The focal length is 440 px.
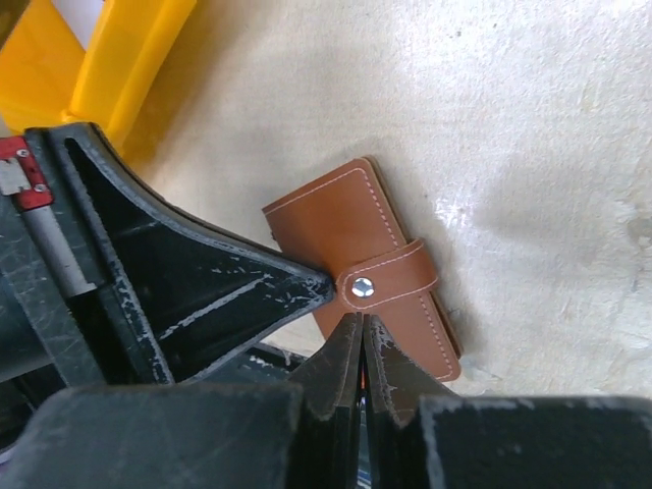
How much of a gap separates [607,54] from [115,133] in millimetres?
231

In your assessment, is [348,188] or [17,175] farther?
[348,188]

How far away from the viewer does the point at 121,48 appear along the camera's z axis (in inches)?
8.15

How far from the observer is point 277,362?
292 mm

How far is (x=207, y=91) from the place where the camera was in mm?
243

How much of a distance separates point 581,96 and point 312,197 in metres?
0.113

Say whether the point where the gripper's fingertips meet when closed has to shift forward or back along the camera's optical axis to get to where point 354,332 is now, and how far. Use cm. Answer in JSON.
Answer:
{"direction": "back", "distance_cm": 2.8}

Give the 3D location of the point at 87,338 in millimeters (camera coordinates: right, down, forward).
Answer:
(-75, 30, 146)

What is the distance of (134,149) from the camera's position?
1.000 feet

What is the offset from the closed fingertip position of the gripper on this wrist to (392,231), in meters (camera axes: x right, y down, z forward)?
(0.015, -0.033, 0.035)

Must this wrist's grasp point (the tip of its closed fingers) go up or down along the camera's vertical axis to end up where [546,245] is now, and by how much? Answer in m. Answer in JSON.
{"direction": "up", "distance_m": 0.028}

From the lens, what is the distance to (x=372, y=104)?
18.5 centimetres

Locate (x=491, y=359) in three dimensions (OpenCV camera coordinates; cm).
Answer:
(7.6, 5.2, 19.4)

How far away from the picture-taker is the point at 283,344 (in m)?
0.284

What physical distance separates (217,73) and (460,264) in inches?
6.14

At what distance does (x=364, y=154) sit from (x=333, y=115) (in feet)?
0.073

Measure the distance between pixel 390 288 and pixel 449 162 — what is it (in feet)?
0.190

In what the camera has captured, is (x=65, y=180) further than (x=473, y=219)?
No

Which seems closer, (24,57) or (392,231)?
(392,231)

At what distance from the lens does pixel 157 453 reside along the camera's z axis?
0.103ft

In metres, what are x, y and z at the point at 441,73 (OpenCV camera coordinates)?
(0.044, -0.064, 0.163)

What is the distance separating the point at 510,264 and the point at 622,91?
0.073m

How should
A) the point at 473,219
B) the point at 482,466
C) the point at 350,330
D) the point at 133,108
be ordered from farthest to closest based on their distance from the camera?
the point at 133,108, the point at 473,219, the point at 350,330, the point at 482,466

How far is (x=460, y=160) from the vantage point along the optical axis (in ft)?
0.559

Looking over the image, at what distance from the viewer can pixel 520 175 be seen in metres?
0.158

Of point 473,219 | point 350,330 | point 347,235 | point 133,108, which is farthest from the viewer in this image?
point 133,108

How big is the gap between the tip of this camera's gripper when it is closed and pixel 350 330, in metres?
0.028
